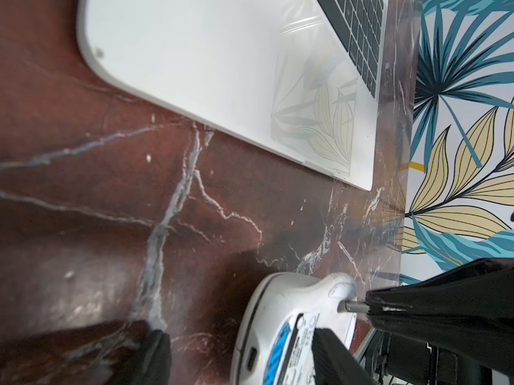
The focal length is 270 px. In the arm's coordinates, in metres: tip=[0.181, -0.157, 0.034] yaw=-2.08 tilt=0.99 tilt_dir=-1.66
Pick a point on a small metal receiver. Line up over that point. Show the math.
Small metal receiver: at (353, 306)
Spot straight below the gripper: (190, 315)
Gap right in the image ~ 0.084 m
Gap up in the image ~ -0.021 m, ignoring height (the point only appears above the landing spot because of the viewpoint)
Image right, in the arm's axes = (cos(yaw), sin(yaw)) = (cos(-2.08), sin(-2.08)) = (-0.487, -0.873)
Image up, in the arm's axes = (-sin(yaw), cos(yaw)) = (0.873, -0.487)
Move = gap right * image right + gap up * image up = 0.084 * (-0.487, -0.873) + (-0.021) * (0.873, -0.487) = (-0.059, -0.063) m
Goal = tip + move = (0.181, -0.157) + (-0.059, -0.063) = (0.122, -0.220) m
Length of the move = sqrt((-0.059)**2 + (-0.063)**2) = 0.086 m
Lined up before the move (within 0.02 m)? 0.086 >= 0.02, so no
